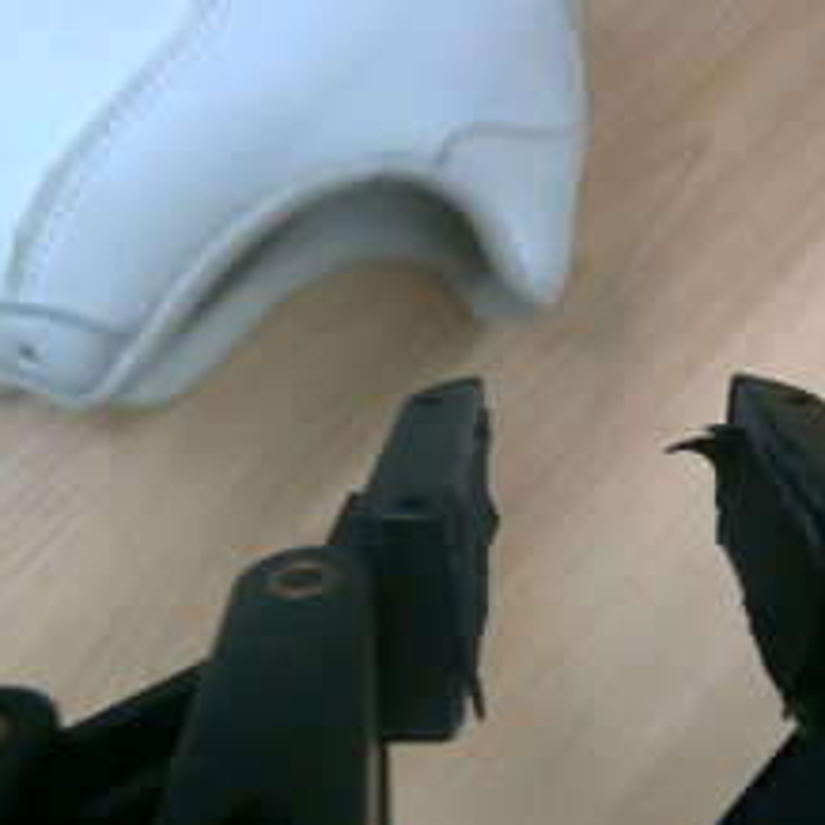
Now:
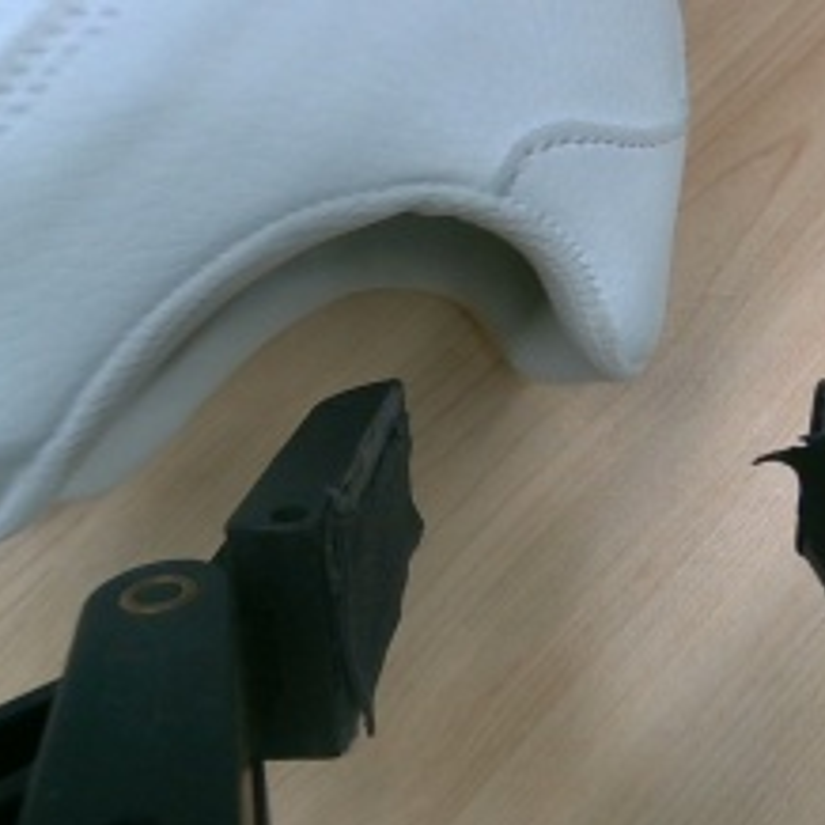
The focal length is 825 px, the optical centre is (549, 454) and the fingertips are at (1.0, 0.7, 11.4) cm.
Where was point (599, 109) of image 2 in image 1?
[508, 112]
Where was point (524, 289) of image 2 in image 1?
[470, 246]
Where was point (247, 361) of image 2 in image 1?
[273, 315]
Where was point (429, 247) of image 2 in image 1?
[401, 220]
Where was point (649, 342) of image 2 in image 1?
[556, 278]
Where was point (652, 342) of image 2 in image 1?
[560, 279]
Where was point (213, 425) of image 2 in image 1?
[246, 364]
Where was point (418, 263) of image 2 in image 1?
[395, 233]
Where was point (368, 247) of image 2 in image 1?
[358, 221]
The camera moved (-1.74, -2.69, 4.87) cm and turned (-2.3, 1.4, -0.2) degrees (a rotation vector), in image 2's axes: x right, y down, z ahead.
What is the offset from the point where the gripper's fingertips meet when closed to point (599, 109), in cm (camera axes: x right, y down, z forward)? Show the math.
In image 1: (508, 112)
Lens distortion: small
Without the rotation = (508, 112) rotated by (2.3, -1.4, 0.2) degrees = (488, 72)
Disparity in x = 488 - 599 = -111 px
Pixels from centre = 488 - 549 = -61 px
Depth = (focal length × move right - pixels from centre × move ahead) / disparity = (825 × (-1.74) - (-61) × 4.87) / (-111) = (-1435.5 - (-297.07)) / (-111) = -1138.43 / (-111) = 10.3 cm
Right of the camera = (x - centre x) × depth / focal length = (599 - 549) × 10.3 / 825 = 0.6 cm
Down from the camera = (y - centre y) × depth / focal length = (109 - 454) × 10.3 / 825 = -4.3 cm
Offset = (right, down, depth) - fingertips = (0.6, -4.3, 10.3) - (1.0, 0.7, 11.4) = (-0.4, -5.0, -1.1) cm
If I closed now, would that point be between the fingertips? no
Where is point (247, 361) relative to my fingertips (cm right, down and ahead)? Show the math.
In image 1: (273, 315)
Lens distortion: small
Without the rotation = (273, 315) rotated by (2.3, -1.4, 0.2) degrees = (249, 278)
Disparity in y = 278 - 361 = -83 px
Pixels from centre = 278 - 454 = -176 px
Depth = (focal length × move down - pixels from centre × move ahead) / disparity = (825 × (-2.69) - (-176) × 4.87) / (-83) = (-2219.25 - (-857.12)) / (-83) = -1362.13 / (-83) = 16.4 cm
Right of the camera = (x - centre x) × depth / focal length = (247 - 549) × 16.4 / 825 = -6.0 cm
Down from the camera = (y - centre y) × depth / focal length = (361 - 454) × 16.4 / 825 = -1.8 cm
Offset = (right, down, depth) - fingertips = (-6.0, -1.8, 16.4) - (1.0, 0.7, 11.4) = (-7.0, -2.5, 5.0) cm
If I closed now, would that point be between the fingertips? no
